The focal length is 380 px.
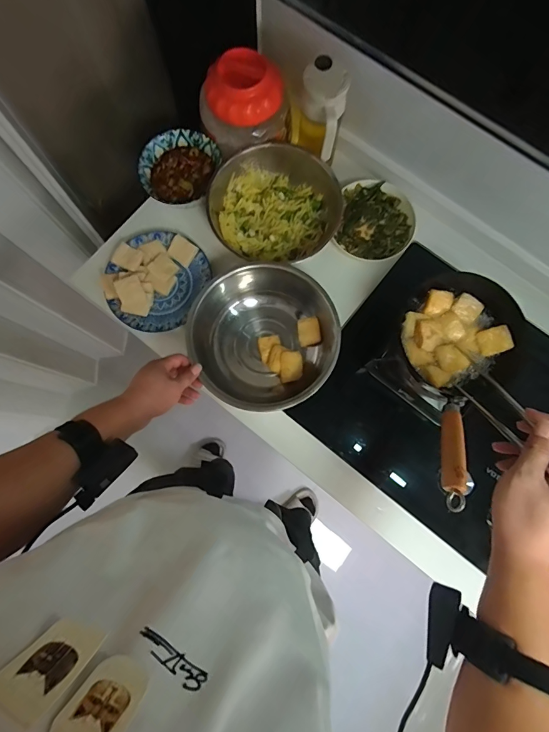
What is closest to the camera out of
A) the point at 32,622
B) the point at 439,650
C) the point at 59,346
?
the point at 32,622

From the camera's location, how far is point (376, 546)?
153.7 cm

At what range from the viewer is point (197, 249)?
746 mm

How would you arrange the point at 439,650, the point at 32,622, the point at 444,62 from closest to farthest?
1. the point at 32,622
2. the point at 439,650
3. the point at 444,62

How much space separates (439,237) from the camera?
0.96 meters

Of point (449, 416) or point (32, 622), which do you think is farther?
point (449, 416)

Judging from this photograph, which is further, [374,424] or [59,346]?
[59,346]

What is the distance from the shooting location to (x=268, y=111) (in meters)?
0.71

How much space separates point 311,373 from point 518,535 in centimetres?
41.4

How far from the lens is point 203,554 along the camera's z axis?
337 millimetres

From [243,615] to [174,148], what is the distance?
812 mm

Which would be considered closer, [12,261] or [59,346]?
[12,261]

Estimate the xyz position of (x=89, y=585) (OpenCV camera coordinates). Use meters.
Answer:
(-0.133, 0.158, 0.271)

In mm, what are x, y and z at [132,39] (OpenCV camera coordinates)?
(-333, -768, 883)

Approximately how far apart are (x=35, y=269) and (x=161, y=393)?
71.9cm

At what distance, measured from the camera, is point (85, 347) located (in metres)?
1.36

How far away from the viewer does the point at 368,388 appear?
2.674 ft

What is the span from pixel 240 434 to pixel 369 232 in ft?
3.86

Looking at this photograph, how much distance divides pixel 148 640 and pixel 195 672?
3.6cm

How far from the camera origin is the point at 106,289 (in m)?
0.72

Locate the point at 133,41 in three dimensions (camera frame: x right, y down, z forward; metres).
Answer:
(-0.333, -0.765, 0.887)

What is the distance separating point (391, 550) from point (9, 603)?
154.1 centimetres

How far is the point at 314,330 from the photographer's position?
2.352 ft
